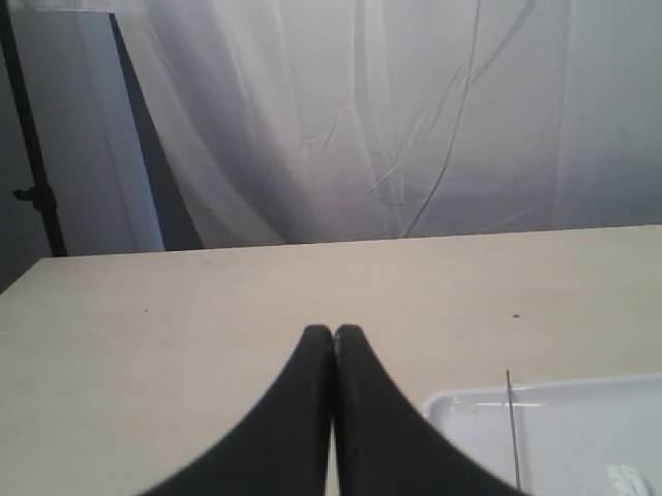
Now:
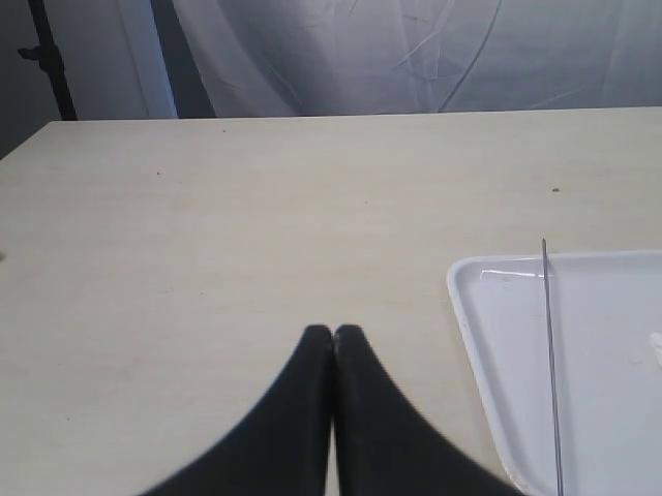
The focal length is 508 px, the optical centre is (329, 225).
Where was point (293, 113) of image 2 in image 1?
[272, 235]
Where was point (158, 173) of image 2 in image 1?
[146, 310]
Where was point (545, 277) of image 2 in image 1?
[510, 409]
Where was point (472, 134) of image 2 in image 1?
[437, 260]
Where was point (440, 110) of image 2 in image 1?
[408, 232]
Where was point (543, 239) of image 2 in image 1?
[507, 370]
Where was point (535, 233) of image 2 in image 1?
[499, 362]
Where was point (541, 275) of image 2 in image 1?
[507, 405]
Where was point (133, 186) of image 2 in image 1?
[122, 326]
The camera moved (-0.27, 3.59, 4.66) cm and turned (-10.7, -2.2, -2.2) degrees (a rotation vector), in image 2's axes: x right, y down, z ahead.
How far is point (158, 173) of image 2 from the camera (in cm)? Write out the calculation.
Match in image 1: (146, 310)
Lens distortion: small
Without the rotation = (146, 310) rotated by (10.7, 2.2, 2.2) degrees = (169, 207)
Parallax in y = 207 - 173 = 34 px
Pixels from centre = 207 - 225 = -18 px
Depth = (focal length × move down - pixels from centre × move ahead) / parallax = (508 × 3.59 - (-18) × 4.66) / 34 = (1823.72 - (-83.88)) / 34 = 1907.6 / 34 = 56.1 cm
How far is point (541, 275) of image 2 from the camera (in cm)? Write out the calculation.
Match in image 1: (507, 405)
Lens distortion: small
Without the rotation = (507, 405) rotated by (10.7, 2.2, 2.2) degrees = (515, 312)
Parallax in y = 312 - 275 = 37 px
Pixels from centre = 312 - 225 = 87 px
Depth = (focal length × move down - pixels from centre × move ahead) / parallax = (508 × 3.59 - 87 × 4.66) / 37 = (1823.72 - 405.42) / 37 = 1418.3 / 37 = 38.3 cm
